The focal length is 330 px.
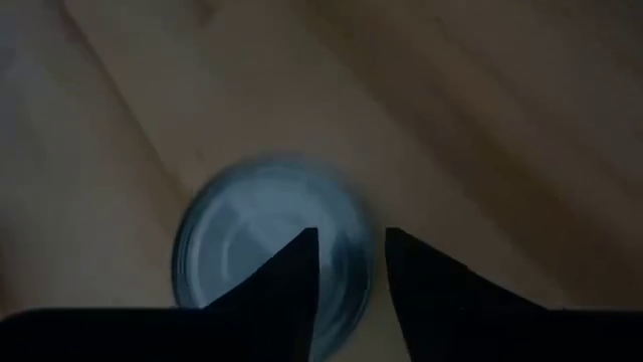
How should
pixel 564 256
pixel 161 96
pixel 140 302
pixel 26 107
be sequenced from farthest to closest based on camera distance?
pixel 26 107 > pixel 161 96 > pixel 140 302 > pixel 564 256

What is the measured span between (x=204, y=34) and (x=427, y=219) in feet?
0.547

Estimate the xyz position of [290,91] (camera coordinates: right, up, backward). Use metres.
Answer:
(-0.018, 0.049, -0.175)

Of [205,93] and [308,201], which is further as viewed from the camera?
[205,93]

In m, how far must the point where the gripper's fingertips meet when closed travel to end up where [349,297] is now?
0.047

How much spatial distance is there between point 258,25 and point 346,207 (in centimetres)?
11.8

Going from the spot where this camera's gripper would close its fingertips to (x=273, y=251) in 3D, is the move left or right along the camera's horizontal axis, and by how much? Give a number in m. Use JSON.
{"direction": "left", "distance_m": 0.034}

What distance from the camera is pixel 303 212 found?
152mm

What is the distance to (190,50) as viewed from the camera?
0.197 meters

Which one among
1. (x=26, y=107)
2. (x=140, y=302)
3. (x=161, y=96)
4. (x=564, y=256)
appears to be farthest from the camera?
(x=26, y=107)

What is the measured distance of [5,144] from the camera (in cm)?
22.0

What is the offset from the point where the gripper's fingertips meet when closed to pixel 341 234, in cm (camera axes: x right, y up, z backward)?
(-0.3, -0.5, -3.9)

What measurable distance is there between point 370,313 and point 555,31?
0.503 ft

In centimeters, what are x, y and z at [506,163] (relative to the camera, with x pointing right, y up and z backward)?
(8.0, 0.9, -14.3)

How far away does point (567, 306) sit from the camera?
0.419 ft

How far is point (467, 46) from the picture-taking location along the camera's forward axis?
0.514ft

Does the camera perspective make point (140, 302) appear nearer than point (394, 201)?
No

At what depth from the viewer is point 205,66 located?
0.629 ft

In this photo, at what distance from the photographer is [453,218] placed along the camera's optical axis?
0.144 meters

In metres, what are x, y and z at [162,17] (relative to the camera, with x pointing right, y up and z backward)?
(-0.104, 0.106, -0.207)

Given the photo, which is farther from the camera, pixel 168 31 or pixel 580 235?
pixel 168 31

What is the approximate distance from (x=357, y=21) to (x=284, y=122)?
0.217ft

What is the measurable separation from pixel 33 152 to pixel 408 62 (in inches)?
9.50

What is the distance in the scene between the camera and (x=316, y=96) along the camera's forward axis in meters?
0.171

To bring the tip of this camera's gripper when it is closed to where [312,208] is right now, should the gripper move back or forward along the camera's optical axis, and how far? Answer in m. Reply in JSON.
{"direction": "forward", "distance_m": 0.043}

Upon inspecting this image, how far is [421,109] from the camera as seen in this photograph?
0.156m

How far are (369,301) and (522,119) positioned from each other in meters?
0.106
